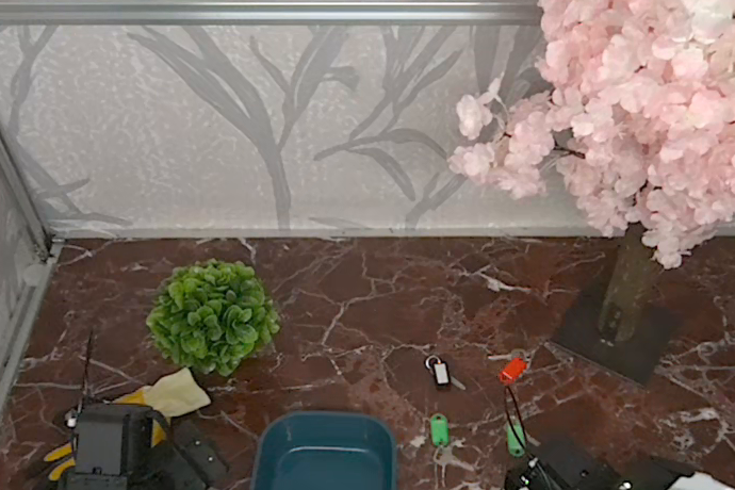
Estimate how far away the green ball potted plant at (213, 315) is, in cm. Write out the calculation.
Edges: (170, 272), (256, 358)
Actual size ≈ 15.1 cm
Size in the image = √((256 − 170)² + (358 − 272)²) = 122 px
Focal length ≈ 780 px
Distance = focal length × actual size / size in the image = 780 × 15.1 / 122 = 96.5 cm
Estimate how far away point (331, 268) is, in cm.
119.7
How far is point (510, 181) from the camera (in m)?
0.79
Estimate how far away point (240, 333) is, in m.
0.97
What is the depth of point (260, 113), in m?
1.10
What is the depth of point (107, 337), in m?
1.12
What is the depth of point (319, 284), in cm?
117.6
